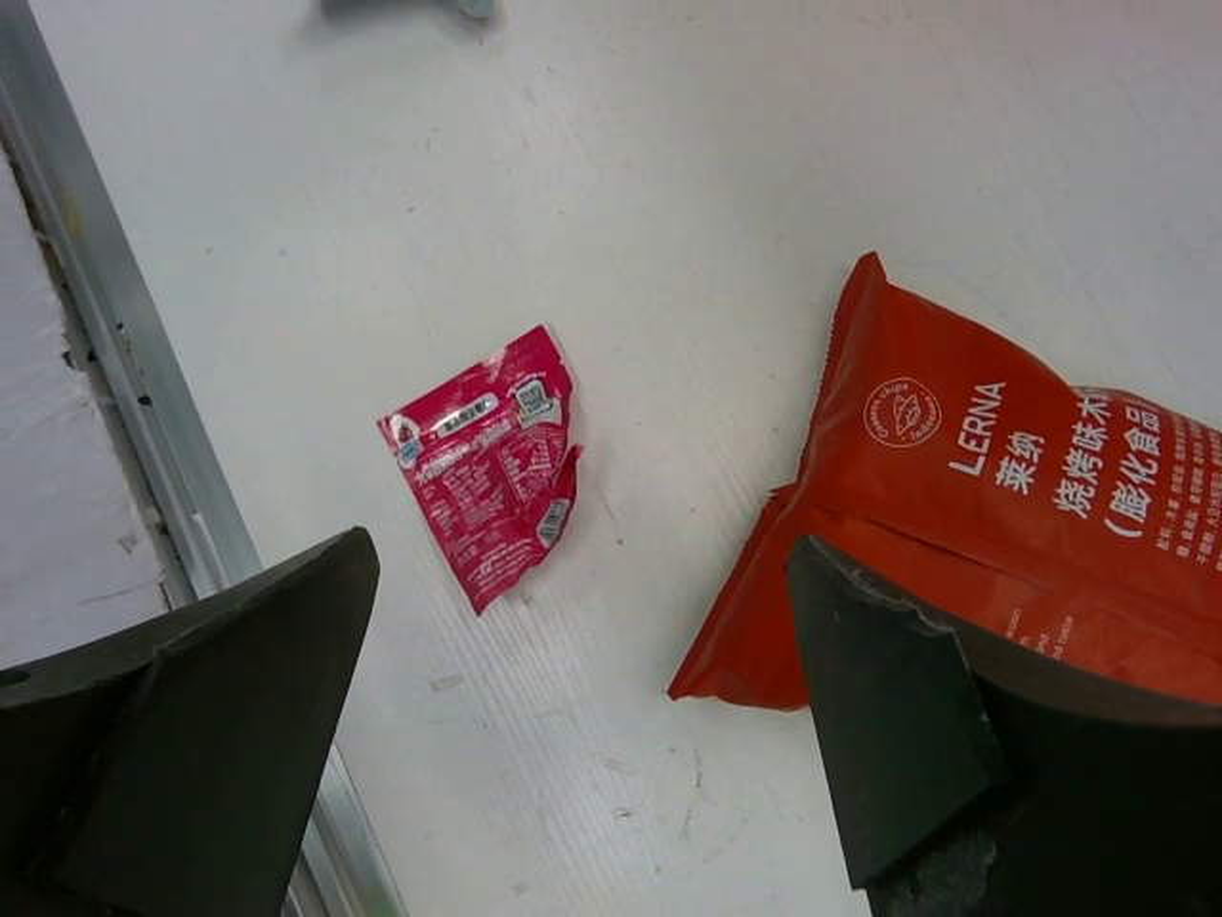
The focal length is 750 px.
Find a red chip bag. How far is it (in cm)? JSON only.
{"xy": [1041, 507], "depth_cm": 23.3}
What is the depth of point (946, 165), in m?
0.33
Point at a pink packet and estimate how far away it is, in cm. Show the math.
Pixel: (482, 449)
Opposite edges: (426, 516), (566, 437)
Size in the image = √((566 − 426)² + (516 − 437)²) = 161 px
Actual size ≈ 7.3 cm
Distance from the camera = focal length × actual size ÷ size in the image = 750 × 7.3 ÷ 161 = 34.0 cm
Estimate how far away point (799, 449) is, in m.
0.32
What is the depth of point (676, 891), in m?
0.31
